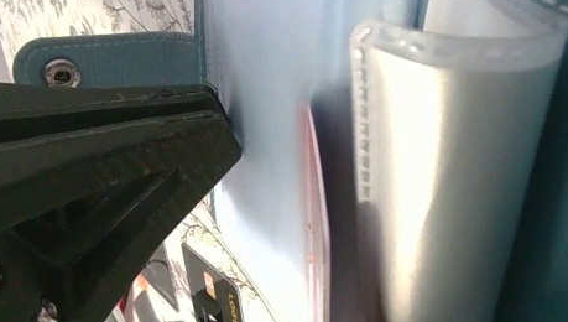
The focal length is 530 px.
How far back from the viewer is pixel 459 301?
0.077 metres

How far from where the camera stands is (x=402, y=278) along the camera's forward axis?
7.9 cm

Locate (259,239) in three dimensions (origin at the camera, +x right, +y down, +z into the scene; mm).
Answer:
(-7, 22, 145)

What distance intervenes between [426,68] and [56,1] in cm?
30.7

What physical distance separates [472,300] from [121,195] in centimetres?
9.4

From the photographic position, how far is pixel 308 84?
109 millimetres

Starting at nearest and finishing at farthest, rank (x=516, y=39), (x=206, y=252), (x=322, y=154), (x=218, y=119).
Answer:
(x=516, y=39) < (x=322, y=154) < (x=218, y=119) < (x=206, y=252)

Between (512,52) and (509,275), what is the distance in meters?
0.039

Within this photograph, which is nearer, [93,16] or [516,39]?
[516,39]

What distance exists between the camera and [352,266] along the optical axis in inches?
4.26

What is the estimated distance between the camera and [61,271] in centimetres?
14.0

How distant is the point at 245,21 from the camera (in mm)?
125

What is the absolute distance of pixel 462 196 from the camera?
0.230 feet

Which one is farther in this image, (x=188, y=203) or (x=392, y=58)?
(x=188, y=203)

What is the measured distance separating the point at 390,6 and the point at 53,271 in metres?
0.107

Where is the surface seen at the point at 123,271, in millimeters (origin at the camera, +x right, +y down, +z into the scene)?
(-42, 29, 140)

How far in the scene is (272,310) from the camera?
16.8 centimetres
